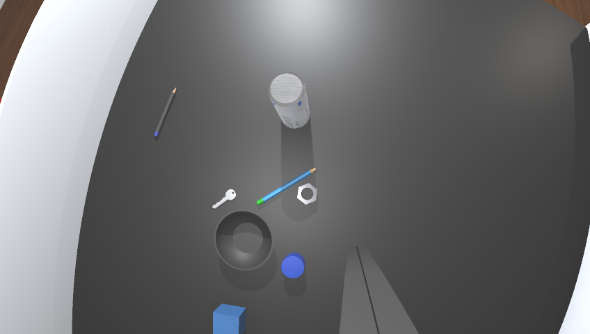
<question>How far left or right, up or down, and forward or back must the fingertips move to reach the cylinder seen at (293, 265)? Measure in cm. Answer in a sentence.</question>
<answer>Expressed in the hand's own frame, the displacement to the cylinder seen at (293, 265) is 2.8 centimetres left, 26.2 centimetres down and 24.4 centimetres forward.</answer>
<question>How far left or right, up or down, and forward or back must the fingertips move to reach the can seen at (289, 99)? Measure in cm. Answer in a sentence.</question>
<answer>Expressed in the hand's own frame, the displacement to the can seen at (289, 99) is 3.1 centimetres left, 0.1 centimetres up and 29.4 centimetres forward.</answer>
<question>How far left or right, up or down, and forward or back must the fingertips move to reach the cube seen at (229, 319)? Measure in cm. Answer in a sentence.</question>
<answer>Expressed in the hand's own frame, the displacement to the cube seen at (229, 319) is 13.9 centimetres left, 34.4 centimetres down and 18.5 centimetres forward.</answer>
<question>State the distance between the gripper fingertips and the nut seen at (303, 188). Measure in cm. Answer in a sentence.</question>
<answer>The separation between the fingertips and the nut seen at (303, 188) measures 36.4 centimetres.</answer>
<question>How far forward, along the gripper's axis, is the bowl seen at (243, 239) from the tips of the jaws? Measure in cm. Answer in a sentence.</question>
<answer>Moving straight along its axis, the tool tip reaches the level of the bowl seen at (243, 239) after 29.7 centimetres.</answer>
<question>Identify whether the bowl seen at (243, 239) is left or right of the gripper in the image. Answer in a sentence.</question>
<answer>With the gripper as reference, the bowl seen at (243, 239) sits to the left.</answer>
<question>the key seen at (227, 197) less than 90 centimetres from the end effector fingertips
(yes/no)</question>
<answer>yes</answer>
